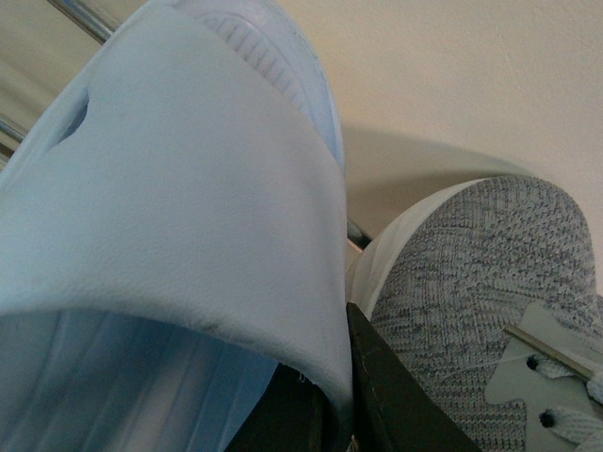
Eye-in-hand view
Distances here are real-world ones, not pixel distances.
Measured point to point, the spot at pixel column 457, row 278 and the spot at pixel column 572, row 222 are 2.4 in apart.
Measured point to point, the spot at pixel column 235, row 234 and the spot at pixel column 409, row 327 are 3.2 in apart.
Measured point to point, the spot at pixel column 556, row 264 and the spot at pixel column 282, row 65 are 5.0 in apart.
The spot at pixel column 457, row 278 sits 5.2 in from the camera.
Of the spot at pixel column 282, row 65 and the spot at pixel column 508, row 174, the one farther from the camera is the spot at pixel column 508, row 174.
Relative to the camera, the spot at pixel column 409, row 327 sits at a depth of 4.9 in.
In this image, the depth of the spot at pixel column 556, row 264 is roughly 5.4 in.
